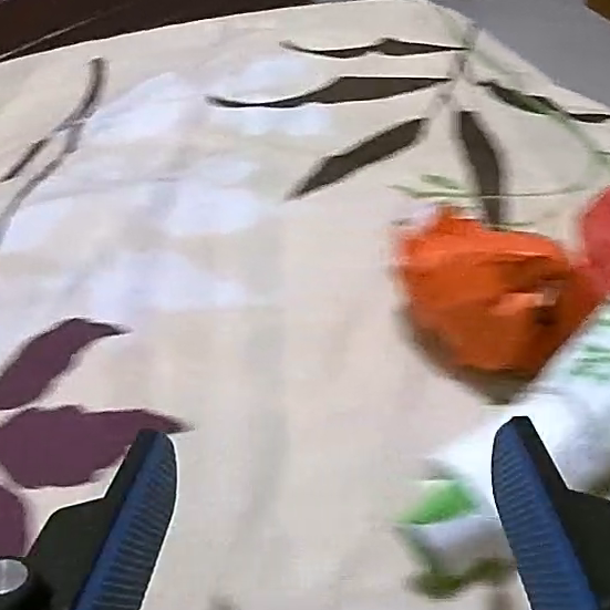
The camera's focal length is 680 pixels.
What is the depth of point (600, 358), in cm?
16.2
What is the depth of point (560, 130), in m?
0.293
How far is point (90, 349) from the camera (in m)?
0.207
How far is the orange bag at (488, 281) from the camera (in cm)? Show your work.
True size: about 3.9 cm
Opposite edges: (436, 338), (533, 233)
Apparent size = sqrt((533 - 436)^2 + (338 - 233)^2) = 143 px
Depth = focal length * true size / apparent size = 680 * 3.9 / 143 = 18.5 cm
